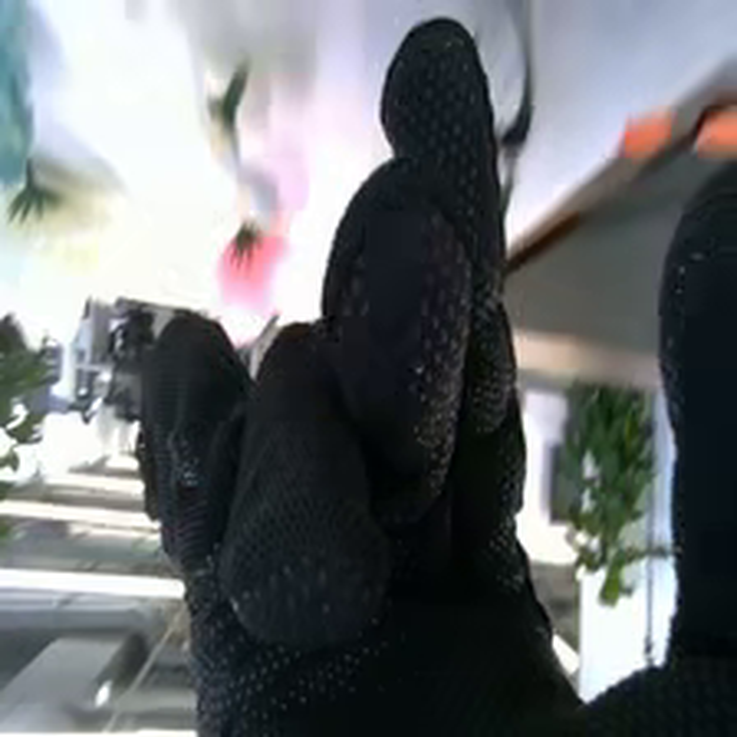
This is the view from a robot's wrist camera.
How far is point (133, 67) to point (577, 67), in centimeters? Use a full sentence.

The real-world distance between point (133, 67) and point (577, 67) is approximately 14 centimeters.

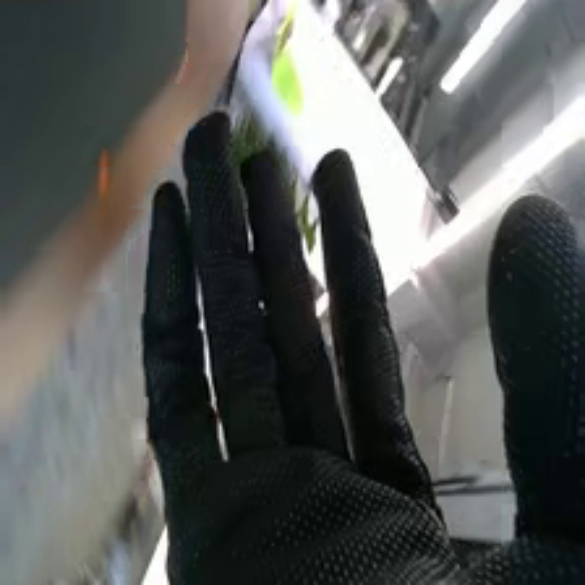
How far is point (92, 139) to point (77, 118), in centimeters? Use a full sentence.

The real-world distance between point (92, 139) and point (77, 118) is approximately 3 centimeters.

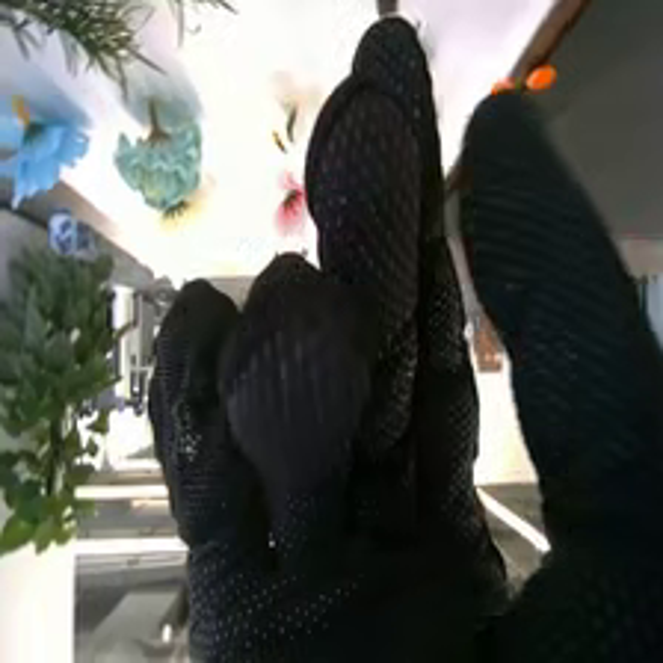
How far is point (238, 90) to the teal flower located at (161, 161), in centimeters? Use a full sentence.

The real-world distance between point (238, 90) and the teal flower located at (161, 161) is approximately 6 centimeters.

